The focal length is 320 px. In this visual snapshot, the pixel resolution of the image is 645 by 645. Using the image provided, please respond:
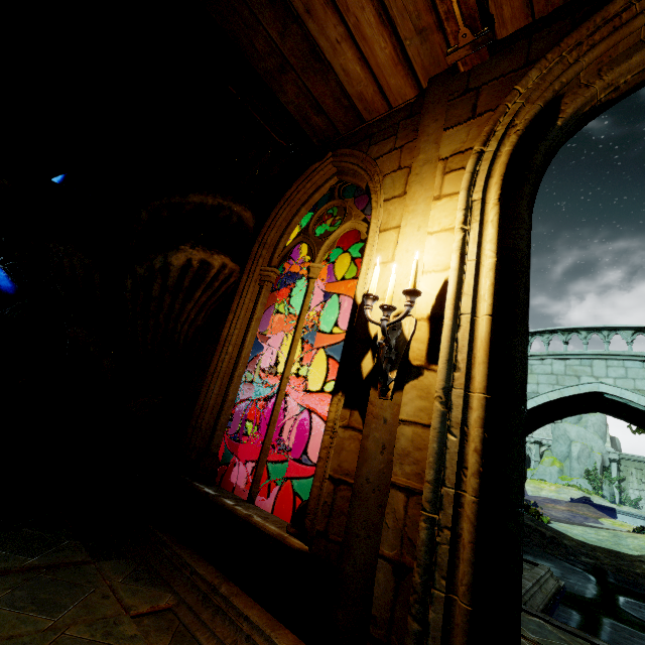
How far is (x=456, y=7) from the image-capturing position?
271 cm

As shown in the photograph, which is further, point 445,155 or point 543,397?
point 543,397

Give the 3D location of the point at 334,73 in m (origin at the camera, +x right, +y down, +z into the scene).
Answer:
(0.13, -2.82, 3.65)

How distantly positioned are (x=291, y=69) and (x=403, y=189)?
6.78 ft

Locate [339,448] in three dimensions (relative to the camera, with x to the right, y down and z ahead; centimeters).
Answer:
(13, 96, 244)

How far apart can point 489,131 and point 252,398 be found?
4.14m

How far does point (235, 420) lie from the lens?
407cm

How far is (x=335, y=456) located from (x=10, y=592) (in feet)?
7.55

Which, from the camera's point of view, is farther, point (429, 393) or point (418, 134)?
point (418, 134)

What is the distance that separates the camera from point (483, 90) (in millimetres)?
2881

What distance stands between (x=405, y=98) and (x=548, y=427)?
172 ft

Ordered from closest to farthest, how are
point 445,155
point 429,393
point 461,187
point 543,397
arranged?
point 429,393 < point 461,187 < point 445,155 < point 543,397

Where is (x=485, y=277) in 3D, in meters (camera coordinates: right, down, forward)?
(1.10, -0.30, 2.17)

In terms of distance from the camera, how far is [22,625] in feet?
6.16

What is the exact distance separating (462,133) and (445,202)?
0.74 m

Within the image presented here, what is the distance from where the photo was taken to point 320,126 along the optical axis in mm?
4316

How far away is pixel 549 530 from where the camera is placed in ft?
36.1

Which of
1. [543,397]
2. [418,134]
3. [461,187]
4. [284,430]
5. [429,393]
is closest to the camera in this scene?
[429,393]

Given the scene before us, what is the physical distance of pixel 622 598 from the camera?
6.48 m

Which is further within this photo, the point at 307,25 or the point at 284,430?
the point at 284,430

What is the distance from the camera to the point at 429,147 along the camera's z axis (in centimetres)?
302

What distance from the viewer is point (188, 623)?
2.24 m

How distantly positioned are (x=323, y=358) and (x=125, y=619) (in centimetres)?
549
